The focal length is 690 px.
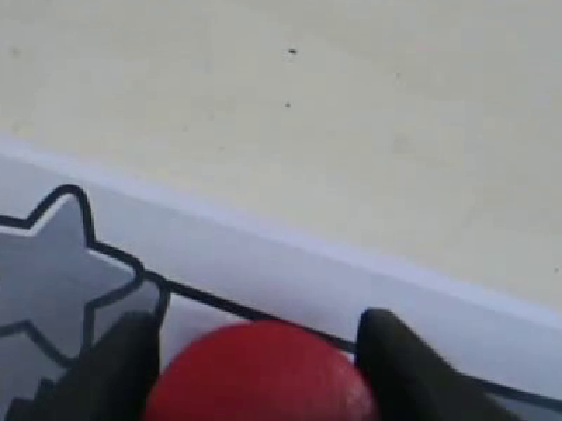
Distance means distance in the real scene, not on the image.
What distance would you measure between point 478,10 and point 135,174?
0.295ft

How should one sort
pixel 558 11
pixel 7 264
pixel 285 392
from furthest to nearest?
pixel 558 11 > pixel 7 264 > pixel 285 392

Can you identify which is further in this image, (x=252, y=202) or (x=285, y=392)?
(x=252, y=202)

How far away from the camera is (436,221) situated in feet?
0.52

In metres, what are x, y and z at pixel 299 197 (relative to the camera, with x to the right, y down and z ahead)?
(0.004, -0.003, 0.156)

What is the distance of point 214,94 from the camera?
0.522 ft

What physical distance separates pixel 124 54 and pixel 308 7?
0.148ft

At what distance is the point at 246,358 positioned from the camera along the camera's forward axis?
99mm

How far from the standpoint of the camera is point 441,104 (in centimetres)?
16.3

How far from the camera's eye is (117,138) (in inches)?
6.11

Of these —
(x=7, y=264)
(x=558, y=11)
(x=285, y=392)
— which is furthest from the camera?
(x=558, y=11)

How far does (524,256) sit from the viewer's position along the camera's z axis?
15.8cm

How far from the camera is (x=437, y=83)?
16.4 centimetres

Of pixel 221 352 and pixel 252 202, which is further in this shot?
pixel 252 202

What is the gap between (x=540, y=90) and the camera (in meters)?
0.17

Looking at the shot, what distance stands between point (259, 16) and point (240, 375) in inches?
3.77

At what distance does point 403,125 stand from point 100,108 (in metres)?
0.07

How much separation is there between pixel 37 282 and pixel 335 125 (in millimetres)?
75

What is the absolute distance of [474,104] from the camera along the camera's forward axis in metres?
0.16

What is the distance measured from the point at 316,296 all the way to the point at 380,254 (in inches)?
0.67

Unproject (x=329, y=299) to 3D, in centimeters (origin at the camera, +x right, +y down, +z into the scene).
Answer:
(1.0, 1.9, 15.2)

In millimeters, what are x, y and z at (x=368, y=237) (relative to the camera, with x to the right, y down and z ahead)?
(19, 6, 156)

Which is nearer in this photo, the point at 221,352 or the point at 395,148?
the point at 221,352
